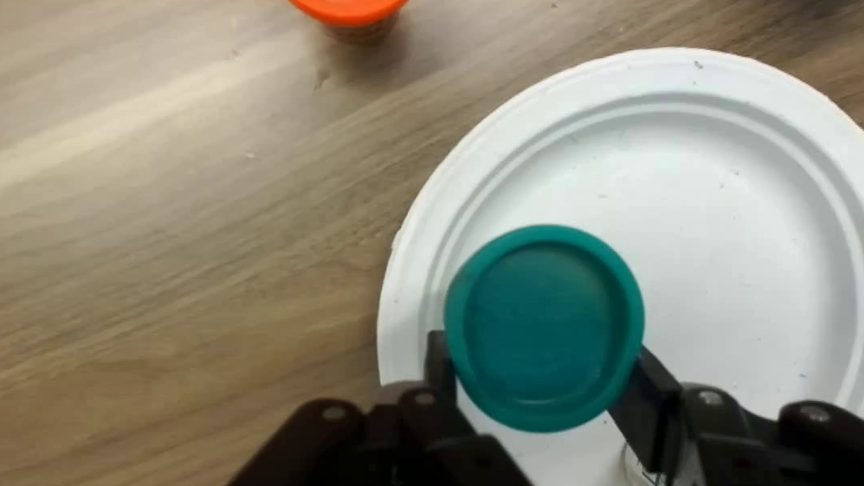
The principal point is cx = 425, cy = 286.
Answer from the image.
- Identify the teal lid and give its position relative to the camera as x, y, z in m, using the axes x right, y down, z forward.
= (0.030, 0.006, 0.154)
